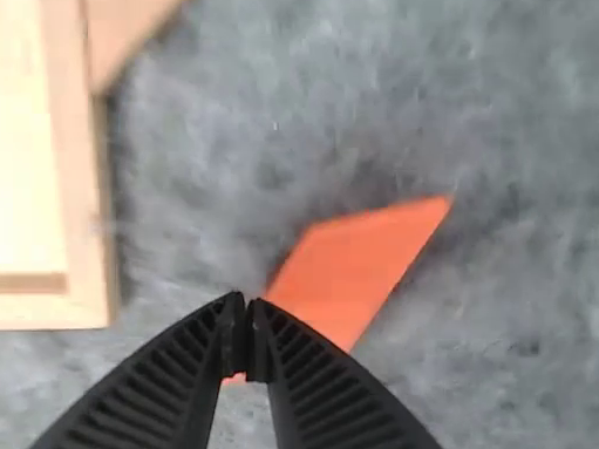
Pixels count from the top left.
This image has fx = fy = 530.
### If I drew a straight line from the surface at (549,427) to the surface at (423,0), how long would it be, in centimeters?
11.7 cm

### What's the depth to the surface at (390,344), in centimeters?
14.2 cm

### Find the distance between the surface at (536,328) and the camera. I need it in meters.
0.141 m

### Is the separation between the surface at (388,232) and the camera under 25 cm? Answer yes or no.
yes

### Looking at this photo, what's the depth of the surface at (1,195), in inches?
5.2 in

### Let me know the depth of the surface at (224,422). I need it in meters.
0.147 m

